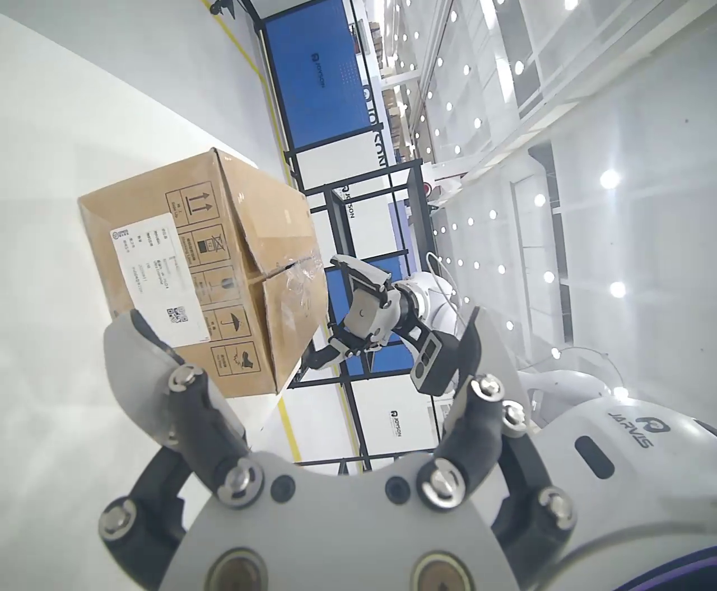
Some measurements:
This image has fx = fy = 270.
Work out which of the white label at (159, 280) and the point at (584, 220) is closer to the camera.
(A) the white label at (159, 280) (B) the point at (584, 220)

A

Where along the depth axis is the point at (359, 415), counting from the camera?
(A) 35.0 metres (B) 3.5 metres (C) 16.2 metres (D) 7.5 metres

B

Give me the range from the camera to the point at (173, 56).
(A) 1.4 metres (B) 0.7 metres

A

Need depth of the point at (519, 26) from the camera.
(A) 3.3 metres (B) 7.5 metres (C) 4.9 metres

A

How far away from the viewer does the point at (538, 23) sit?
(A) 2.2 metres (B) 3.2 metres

B

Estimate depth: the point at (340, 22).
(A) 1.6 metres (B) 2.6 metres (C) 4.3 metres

B

